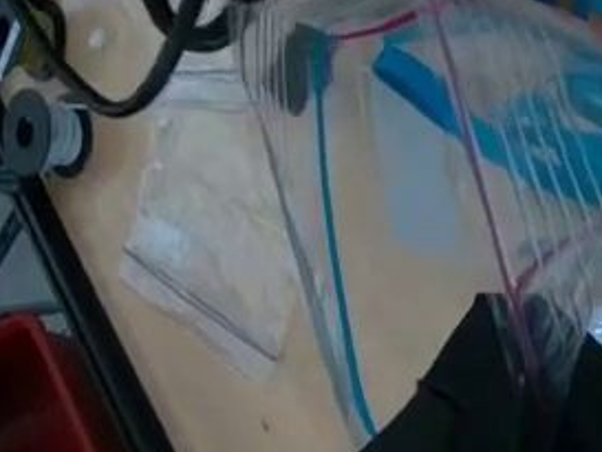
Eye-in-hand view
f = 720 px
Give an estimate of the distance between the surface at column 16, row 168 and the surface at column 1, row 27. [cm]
About 12.4 cm.
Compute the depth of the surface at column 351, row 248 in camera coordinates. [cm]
About 41.3 cm.
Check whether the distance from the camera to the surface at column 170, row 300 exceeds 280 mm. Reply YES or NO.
YES.
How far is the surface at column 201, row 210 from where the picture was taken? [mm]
About 507 mm.
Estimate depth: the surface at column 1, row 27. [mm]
About 649 mm.
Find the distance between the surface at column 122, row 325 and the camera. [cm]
About 57.5 cm.
